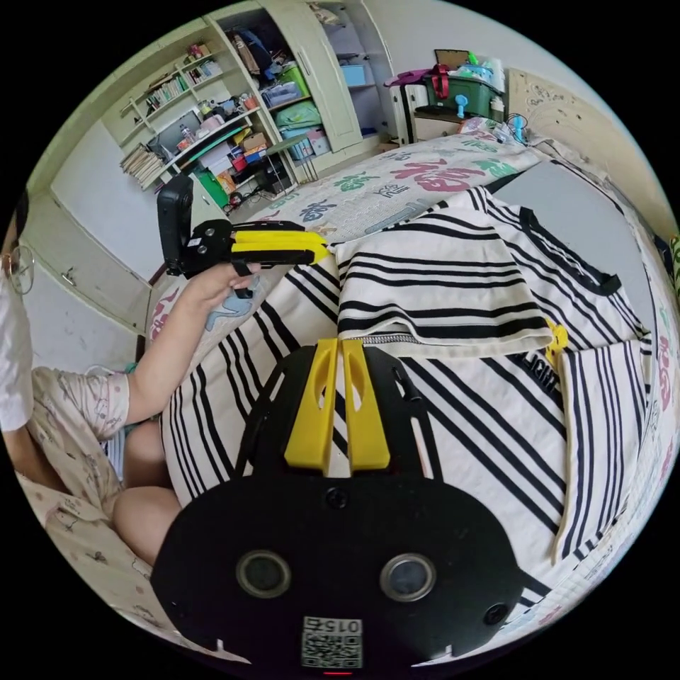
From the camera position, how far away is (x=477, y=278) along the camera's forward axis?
0.18 metres

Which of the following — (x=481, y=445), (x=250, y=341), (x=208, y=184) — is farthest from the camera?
(x=208, y=184)

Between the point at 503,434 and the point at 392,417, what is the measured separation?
0.14 meters

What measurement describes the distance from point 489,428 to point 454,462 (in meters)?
0.04

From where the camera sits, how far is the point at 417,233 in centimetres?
22.3

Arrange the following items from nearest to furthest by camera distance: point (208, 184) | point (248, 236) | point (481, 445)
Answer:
point (481, 445), point (248, 236), point (208, 184)

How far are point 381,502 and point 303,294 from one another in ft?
0.81

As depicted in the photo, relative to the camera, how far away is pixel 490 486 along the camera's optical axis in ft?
0.36

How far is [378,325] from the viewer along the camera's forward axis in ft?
0.58

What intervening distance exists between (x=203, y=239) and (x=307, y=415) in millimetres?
231

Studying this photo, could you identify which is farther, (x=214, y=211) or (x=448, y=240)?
(x=214, y=211)

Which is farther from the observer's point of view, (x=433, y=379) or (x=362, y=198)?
(x=362, y=198)

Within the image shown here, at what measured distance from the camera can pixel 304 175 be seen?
62.60 inches

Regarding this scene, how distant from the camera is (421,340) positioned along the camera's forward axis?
0.571 feet

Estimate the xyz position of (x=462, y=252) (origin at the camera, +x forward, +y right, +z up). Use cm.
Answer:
(20.5, 15.6, 11.5)

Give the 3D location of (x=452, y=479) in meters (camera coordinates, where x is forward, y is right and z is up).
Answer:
(0.123, 0.093, -0.107)

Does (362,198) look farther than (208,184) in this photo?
No

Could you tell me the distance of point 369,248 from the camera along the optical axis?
0.764ft

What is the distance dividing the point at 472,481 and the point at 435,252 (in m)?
0.24

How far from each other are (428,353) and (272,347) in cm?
17.8

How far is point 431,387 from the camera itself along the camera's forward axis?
16.0 centimetres

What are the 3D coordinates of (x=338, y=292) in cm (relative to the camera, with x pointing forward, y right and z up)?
(23.9, 0.2, 6.5)

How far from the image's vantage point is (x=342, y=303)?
0.20m
